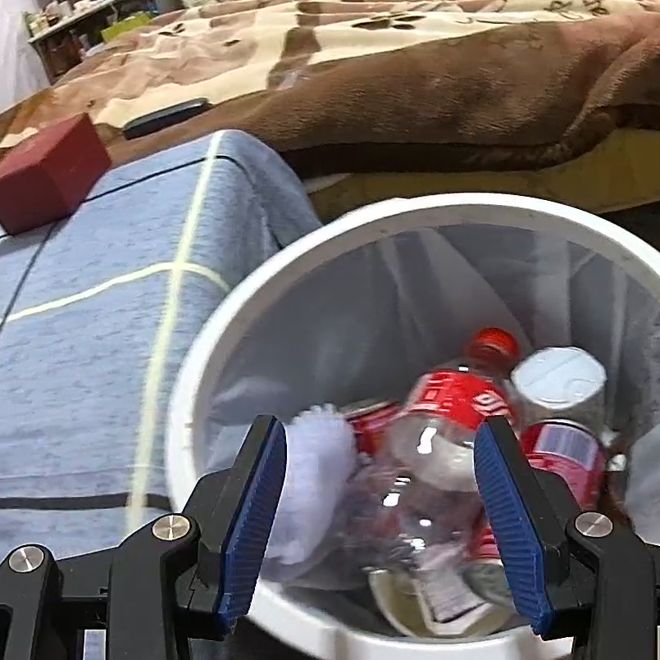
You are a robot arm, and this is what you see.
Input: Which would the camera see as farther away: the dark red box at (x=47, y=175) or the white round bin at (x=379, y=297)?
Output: The dark red box
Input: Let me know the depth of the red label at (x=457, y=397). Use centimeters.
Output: 23.0 cm
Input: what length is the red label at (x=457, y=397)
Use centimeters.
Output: 4.8 cm
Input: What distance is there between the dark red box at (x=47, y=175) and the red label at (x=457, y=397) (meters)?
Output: 0.381 m
